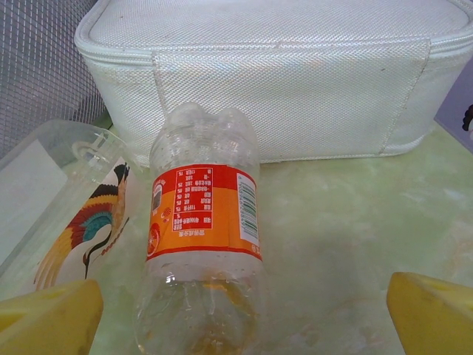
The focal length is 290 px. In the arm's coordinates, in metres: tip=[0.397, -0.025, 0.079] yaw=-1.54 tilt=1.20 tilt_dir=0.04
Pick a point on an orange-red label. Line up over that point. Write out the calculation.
Orange-red label: pixel (204, 214)
Going straight down, the gripper lands at: (246, 339)
Gap right in the picture: about -0.016 m
Gap up in the picture: about 0.035 m
Picture right, in the arm's axes = (cos(yaw), sin(yaw)) = (cos(-1.54), sin(-1.54)) = (0.031, -1.000)
Picture up, in the arm's axes = (-sin(yaw), cos(yaw)) = (1.000, 0.031)
Move = gap right * picture right + gap up * picture up = -0.016 * (0.031, -1.000) + 0.035 * (1.000, 0.031) = (0.035, 0.017) m
New position = tip + move = (0.397, -0.025) + (0.035, 0.017) = (0.432, -0.008) m
Length of the move = sqrt(0.035^2 + 0.017^2) = 0.039 m
Lined up before moving (within 0.02 m)? 0.039 >= 0.02, so no
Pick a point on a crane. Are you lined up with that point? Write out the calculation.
Crane: pixel (82, 214)
Going straight down, the gripper lands at: (246, 339)
Gap right in the picture: about -0.074 m
Gap up in the picture: about 0.041 m
Picture right, in the arm's axes = (cos(yaw), sin(yaw)) = (cos(-1.54), sin(-1.54)) = (0.031, -1.000)
Picture up, in the arm's axes = (-sin(yaw), cos(yaw)) = (1.000, 0.031)
Move = gap right * picture right + gap up * picture up = -0.074 * (0.031, -1.000) + 0.041 * (1.000, 0.031) = (0.039, 0.075) m
New position = tip + move = (0.397, -0.025) + (0.039, 0.075) = (0.436, 0.050) m
Length of the move = sqrt(0.039^2 + 0.075^2) = 0.085 m
Lined up (within 0.02 m)? 0.085 >= 0.02, so no
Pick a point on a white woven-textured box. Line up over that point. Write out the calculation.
White woven-textured box: pixel (295, 74)
Going straight down, the gripper lands at: (246, 339)
Gap right in the picture: about 0.033 m
Gap up in the picture: about 0.119 m
Picture right, in the arm's axes = (cos(yaw), sin(yaw)) = (cos(-1.54), sin(-1.54)) = (0.031, -1.000)
Picture up, in the arm's axes = (-sin(yaw), cos(yaw)) = (1.000, 0.031)
Move = gap right * picture right + gap up * picture up = 0.033 * (0.031, -1.000) + 0.119 * (1.000, 0.031) = (0.120, -0.029) m
New position = tip + move = (0.397, -0.025) + (0.120, -0.029) = (0.517, -0.054) m
Length of the move = sqrt(0.120^2 + (-0.029)^2) = 0.123 m
Lined up before moving (within 0.02 m)? 0.123 >= 0.02, so no
